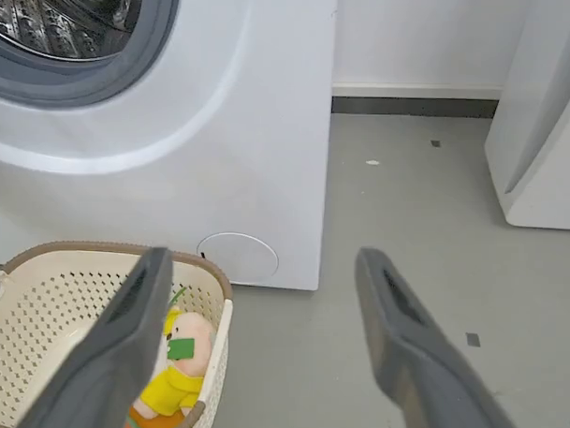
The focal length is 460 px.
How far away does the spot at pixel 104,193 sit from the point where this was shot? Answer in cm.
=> 55.6 cm
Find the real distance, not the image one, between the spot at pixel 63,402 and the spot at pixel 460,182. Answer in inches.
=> 34.4 in
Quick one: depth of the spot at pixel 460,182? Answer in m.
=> 0.864 m
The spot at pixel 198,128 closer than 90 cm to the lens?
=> yes
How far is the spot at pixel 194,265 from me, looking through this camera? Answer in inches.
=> 21.3 in
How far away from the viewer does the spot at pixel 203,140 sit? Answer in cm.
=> 48.4 cm
